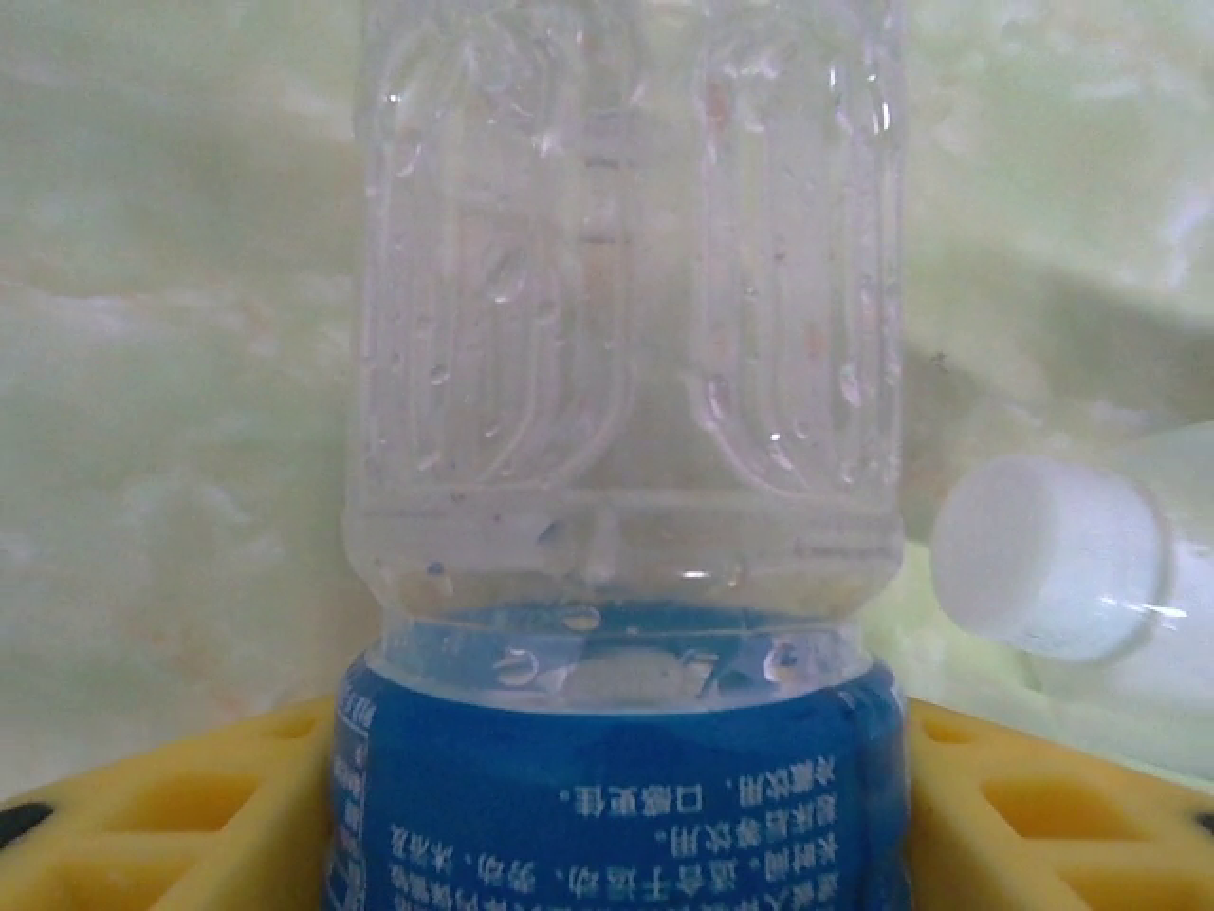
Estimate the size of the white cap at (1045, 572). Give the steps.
Real size ≈ 2.9 cm
Edge pixels: (1030, 651), (1067, 463)
Size in the image = sqrt((1067 - 1030)^2 + (651 - 463)^2) = 192 px
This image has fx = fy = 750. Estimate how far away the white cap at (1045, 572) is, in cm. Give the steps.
Distance = focal length * real size / size in the image = 750 * 2.9 / 192 = 11.3 cm
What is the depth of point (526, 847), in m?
0.061
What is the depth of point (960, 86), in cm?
16.6
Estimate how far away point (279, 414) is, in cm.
12.6
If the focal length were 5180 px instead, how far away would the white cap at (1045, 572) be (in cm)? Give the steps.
Distance = focal length * real size / size in the image = 5180 * 2.9 / 192 = 78.2 cm
